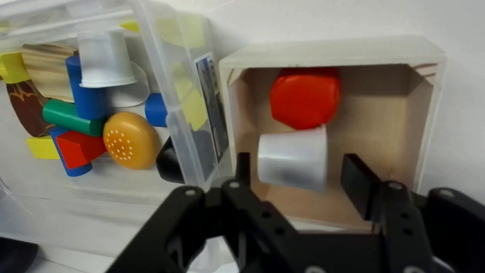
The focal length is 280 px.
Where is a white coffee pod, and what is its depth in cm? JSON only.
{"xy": [291, 159], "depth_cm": 19.9}
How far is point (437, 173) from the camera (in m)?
0.235
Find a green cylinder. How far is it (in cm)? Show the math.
Pixel: (72, 116)
Endpoints: (43, 107), (102, 127)
Size in pixels = √((102 - 43)² + (127 - 107)²) = 62 px
Physical size ≈ 6.7 cm
Distance from the camera = focal length · physical size / size in pixels = 280 · 6.7 / 62 = 30.3 cm
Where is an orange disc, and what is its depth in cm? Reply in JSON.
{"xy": [131, 140], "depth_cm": 29.8}
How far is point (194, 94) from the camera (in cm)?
18.3
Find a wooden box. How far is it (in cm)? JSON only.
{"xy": [329, 51], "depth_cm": 18.7}
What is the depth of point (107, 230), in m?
0.435
